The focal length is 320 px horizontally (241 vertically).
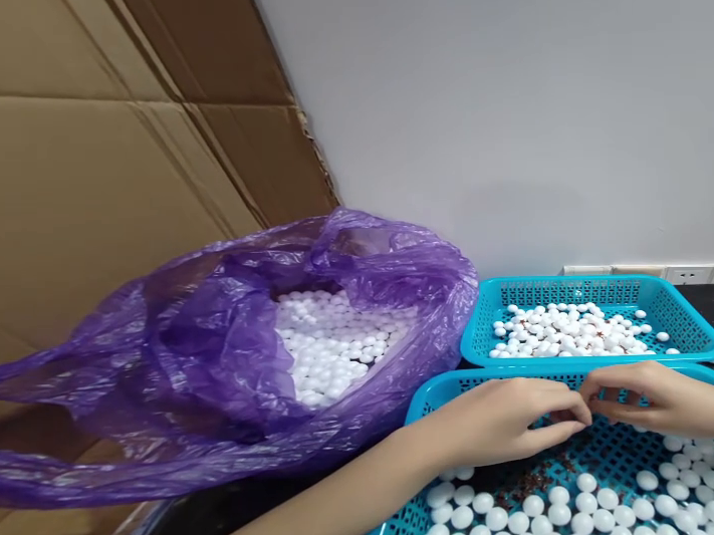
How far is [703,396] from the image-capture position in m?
0.141

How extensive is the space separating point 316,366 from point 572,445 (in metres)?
0.297

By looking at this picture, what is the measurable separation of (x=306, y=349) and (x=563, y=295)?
341 millimetres

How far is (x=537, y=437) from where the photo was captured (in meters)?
0.193

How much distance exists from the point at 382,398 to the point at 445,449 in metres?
0.095

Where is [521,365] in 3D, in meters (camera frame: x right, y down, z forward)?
(0.152, 0.137, 0.300)

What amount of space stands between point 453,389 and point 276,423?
0.435ft

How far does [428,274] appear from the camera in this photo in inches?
14.69

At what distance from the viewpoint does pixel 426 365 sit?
0.967ft

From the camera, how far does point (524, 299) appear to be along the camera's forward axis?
0.434 metres

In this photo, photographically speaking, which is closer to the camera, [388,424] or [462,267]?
[388,424]

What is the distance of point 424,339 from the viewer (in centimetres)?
30.5

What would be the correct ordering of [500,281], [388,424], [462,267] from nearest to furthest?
[388,424] → [462,267] → [500,281]

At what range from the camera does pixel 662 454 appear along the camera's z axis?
188 mm

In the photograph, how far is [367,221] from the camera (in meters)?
0.435

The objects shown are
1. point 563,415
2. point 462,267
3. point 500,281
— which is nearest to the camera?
point 563,415

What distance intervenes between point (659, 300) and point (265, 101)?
576 mm

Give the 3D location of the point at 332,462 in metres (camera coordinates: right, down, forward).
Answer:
(-0.019, 0.201, 0.285)

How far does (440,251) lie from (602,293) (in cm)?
26.1

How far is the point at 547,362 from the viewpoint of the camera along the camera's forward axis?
0.933 ft

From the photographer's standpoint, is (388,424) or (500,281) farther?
(500,281)

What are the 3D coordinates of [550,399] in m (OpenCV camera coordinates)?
(0.122, 0.126, 0.194)
